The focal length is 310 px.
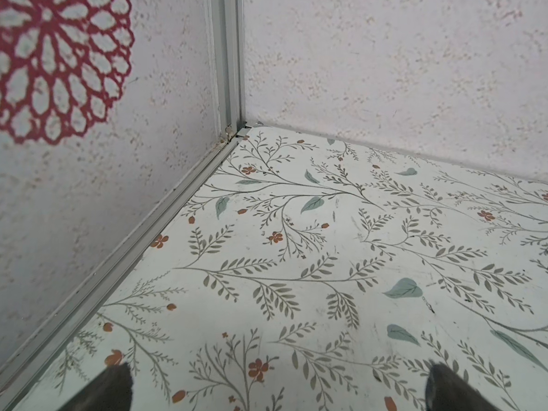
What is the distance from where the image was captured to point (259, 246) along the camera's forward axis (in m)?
0.279

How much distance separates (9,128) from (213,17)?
273 millimetres

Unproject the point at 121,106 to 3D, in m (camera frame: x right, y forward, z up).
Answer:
(-0.152, 0.316, 0.093)

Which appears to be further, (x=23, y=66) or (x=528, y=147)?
(x=528, y=147)

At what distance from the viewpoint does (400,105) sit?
1.308 feet

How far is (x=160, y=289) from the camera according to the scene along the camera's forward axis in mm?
249

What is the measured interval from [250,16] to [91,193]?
11.03 inches

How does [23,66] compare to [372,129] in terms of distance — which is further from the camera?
[372,129]

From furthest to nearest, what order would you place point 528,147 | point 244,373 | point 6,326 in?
point 528,147 → point 6,326 → point 244,373

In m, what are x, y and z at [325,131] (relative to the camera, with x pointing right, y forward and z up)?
(0.075, 0.454, 0.102)

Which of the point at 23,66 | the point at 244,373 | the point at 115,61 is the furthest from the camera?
the point at 115,61

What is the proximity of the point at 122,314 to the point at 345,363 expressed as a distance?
16.3 cm

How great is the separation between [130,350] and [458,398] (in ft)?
0.667

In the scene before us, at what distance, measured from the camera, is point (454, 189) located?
0.335 metres

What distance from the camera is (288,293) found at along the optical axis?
0.244 meters

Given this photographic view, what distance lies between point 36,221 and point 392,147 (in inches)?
15.43

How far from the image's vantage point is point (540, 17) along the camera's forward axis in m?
0.303

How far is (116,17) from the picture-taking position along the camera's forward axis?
28.9 cm

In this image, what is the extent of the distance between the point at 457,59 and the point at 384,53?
81 millimetres

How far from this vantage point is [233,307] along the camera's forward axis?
23.6 cm

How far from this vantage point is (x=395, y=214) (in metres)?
0.309

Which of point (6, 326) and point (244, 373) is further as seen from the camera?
point (6, 326)

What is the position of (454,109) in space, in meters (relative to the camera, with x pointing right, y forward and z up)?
(0.225, 0.379, 0.111)
